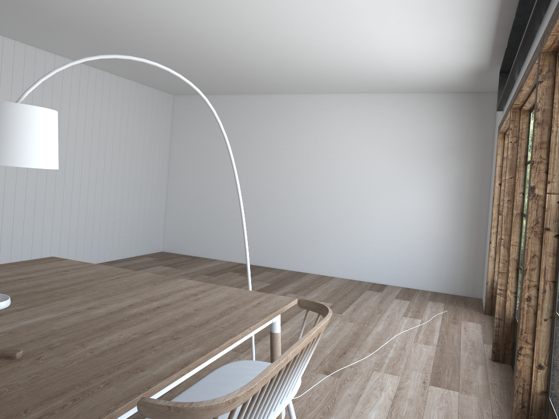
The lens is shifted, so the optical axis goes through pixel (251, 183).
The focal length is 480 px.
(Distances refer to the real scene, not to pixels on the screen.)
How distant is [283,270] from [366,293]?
1619 millimetres

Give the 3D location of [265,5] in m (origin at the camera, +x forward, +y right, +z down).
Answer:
(3.98, 0.11, -1.47)

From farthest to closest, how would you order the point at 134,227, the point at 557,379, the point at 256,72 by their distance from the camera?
the point at 134,227
the point at 256,72
the point at 557,379

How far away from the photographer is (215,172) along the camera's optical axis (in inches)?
329

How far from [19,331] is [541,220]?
2.50 metres

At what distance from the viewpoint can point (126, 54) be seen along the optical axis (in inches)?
234

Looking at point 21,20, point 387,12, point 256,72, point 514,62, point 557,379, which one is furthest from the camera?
point 256,72

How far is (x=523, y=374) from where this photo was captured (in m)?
2.50

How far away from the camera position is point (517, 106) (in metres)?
3.99

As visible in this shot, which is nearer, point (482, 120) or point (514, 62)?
point (514, 62)

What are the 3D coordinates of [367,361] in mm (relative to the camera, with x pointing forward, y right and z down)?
(3903, 939, 1444)

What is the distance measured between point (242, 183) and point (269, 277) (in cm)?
179

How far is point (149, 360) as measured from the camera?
1678mm

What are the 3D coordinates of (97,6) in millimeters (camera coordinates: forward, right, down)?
(4292, -1372, -1574)

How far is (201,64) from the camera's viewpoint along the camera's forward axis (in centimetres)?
622

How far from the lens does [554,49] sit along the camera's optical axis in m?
2.45

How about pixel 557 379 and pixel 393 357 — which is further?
pixel 393 357

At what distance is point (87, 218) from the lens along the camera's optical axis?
694cm

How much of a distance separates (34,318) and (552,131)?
263 centimetres

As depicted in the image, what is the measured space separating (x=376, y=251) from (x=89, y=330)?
5854mm

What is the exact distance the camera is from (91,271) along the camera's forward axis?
3.07 metres

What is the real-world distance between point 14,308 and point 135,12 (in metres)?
3.06

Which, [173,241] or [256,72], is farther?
[173,241]
